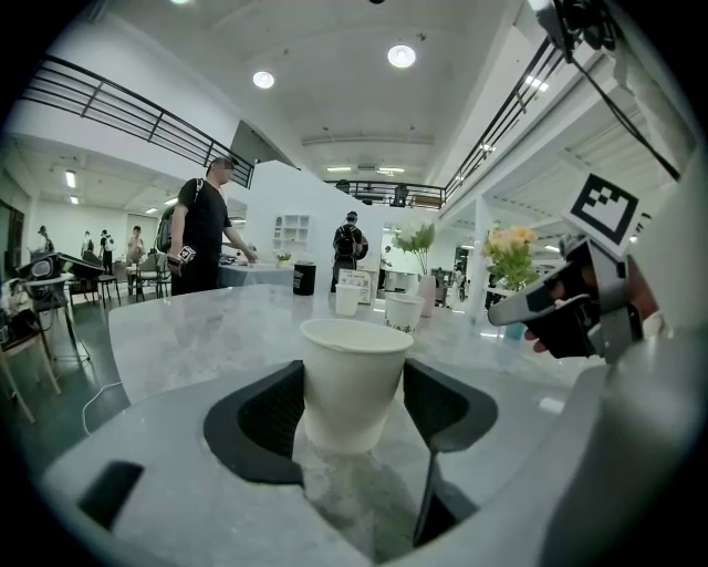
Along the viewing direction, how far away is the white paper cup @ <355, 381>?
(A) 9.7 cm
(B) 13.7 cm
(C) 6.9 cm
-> C
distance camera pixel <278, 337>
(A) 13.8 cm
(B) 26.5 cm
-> B
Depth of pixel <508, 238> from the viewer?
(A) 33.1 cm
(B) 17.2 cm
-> A
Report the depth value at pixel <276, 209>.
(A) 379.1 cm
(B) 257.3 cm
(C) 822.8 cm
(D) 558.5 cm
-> A
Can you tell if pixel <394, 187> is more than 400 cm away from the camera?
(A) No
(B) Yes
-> B
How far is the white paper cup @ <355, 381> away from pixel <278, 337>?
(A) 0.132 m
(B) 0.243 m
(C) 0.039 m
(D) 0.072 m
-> B
